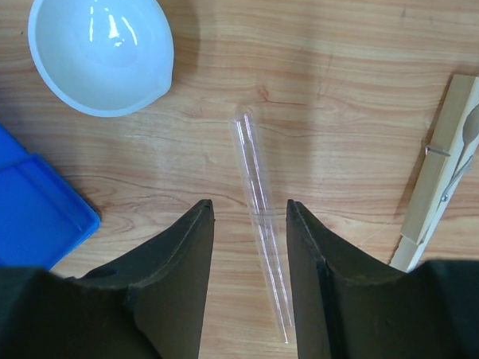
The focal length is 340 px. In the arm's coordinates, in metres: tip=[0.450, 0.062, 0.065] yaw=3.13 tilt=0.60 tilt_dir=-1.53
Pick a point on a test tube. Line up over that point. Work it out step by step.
Test tube: pixel (242, 123)
Spot straight below the gripper: (242, 175)
Offset right in the image ≈ 0.001 m
Offset up in the image ≈ 0.029 m
Image right, in the arm's axes = (cos(yaw), sin(yaw)) = (cos(3.13), sin(3.13)) = (-1.000, 0.012)
Image up, in the arm's axes = (-sin(yaw), cos(yaw)) = (-0.012, -1.000)
Move = offset right × image right + offset up × image up = 0.001 × (-1.000, 0.012) + 0.029 × (-0.012, -1.000) = (-0.001, -0.029) m
Target = tip + move = (0.450, 0.062) + (-0.001, -0.029) = (0.449, 0.033) m
Distance to move = √((-0.001)² + (-0.029)²) = 0.029 m
Lined up to begin with (within 0.02 m)? 0.029 ≥ 0.02, so no
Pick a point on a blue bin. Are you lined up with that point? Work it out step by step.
Blue bin: pixel (3, 216)
Spot straight below the gripper: (242, 175)
Offset right in the image ≈ -0.104 m
Offset up in the image ≈ -0.004 m
Image right, in the arm's axes = (cos(yaw), sin(yaw)) = (cos(3.13), sin(3.13)) = (-1.000, 0.012)
Image up, in the arm's axes = (-sin(yaw), cos(yaw)) = (-0.012, -1.000)
Move = offset right × image right + offset up × image up = -0.104 × (-1.000, 0.012) + (-0.004) × (-0.012, -1.000) = (0.104, 0.003) m
Target = tip + move = (0.450, 0.062) + (0.104, 0.003) = (0.554, 0.065) m
Distance to move = √(0.104² + 0.003²) = 0.104 m
Lined up (within 0.02 m)? 0.104 ≥ 0.02, so no
